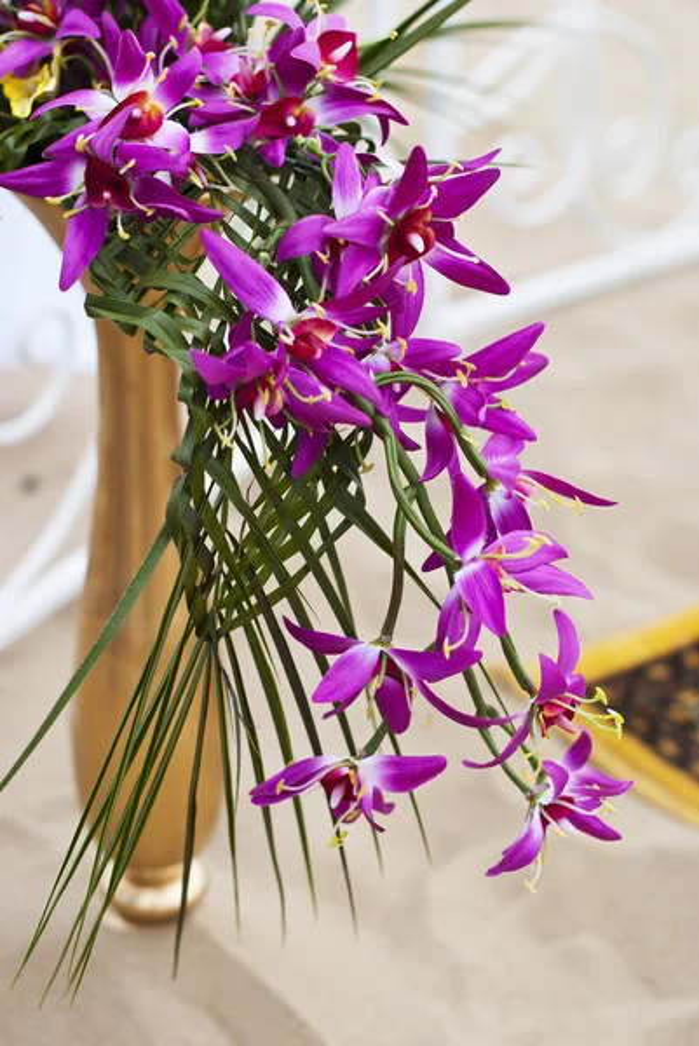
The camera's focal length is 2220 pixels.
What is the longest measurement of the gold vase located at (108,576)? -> Roughly 45.9cm at its longest.
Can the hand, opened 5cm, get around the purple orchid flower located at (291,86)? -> No
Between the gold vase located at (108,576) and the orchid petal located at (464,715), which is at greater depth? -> The gold vase is further.
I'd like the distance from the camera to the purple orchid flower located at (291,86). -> Its depth is about 112.4cm.
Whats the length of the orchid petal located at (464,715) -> About 4.6cm.
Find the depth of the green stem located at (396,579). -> The depth is 99.7cm.
